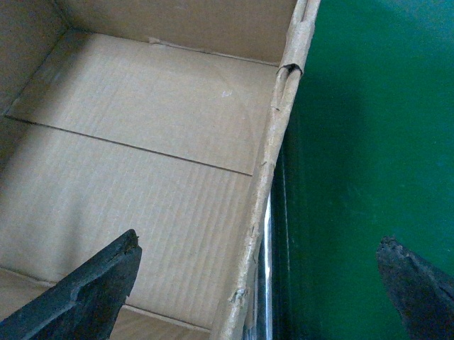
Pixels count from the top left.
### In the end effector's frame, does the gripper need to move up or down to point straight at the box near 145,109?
It's down.

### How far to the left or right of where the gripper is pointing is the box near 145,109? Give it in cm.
Maybe 11.2 cm left.

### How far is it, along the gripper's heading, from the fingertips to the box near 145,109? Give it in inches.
9.4 in more.

